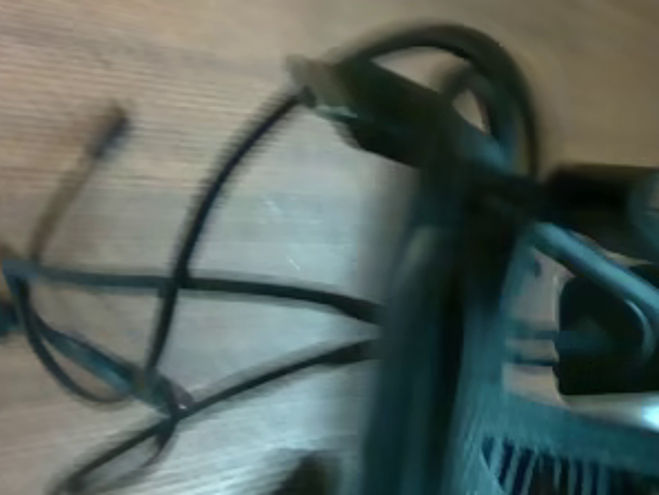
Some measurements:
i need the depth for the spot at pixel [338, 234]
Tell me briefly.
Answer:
About 14.1 inches.
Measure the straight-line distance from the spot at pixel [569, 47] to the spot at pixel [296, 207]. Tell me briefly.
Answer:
About 8.9 inches, straight-line.
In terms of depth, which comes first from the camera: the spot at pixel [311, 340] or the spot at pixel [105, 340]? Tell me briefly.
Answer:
The spot at pixel [105, 340] is nearer the lens.
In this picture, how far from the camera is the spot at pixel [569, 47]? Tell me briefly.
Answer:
The spot at pixel [569, 47] sits about 17.5 inches away.
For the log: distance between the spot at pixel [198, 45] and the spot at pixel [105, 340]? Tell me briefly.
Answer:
Looks like 4.9 inches.
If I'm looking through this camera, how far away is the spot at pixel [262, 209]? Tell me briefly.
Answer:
13.1 inches from the camera.
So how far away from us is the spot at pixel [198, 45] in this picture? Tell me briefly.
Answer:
About 12.1 inches from the camera.
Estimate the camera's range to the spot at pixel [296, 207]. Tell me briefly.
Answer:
I'd estimate 13.5 inches.
